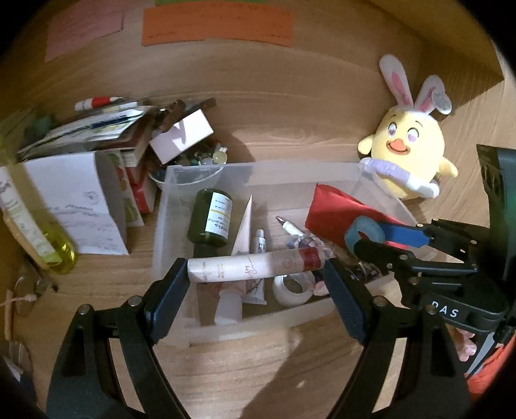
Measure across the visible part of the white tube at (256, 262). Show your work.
Real size ≈ 1.5 cm
Edges: (256, 253), (258, 279)
Apparent size = √((258 − 256)² + (279 − 253)²) = 26 px
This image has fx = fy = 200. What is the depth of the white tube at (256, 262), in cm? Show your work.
Distance = focal length × real size / apparent size = 200 × 1.5 / 26 = 11.5 cm
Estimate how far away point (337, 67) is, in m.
0.249
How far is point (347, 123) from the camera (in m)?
0.333
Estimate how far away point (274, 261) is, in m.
0.111
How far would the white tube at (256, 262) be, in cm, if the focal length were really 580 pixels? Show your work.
Distance = focal length × real size / apparent size = 580 × 1.5 / 26 = 33.5 cm
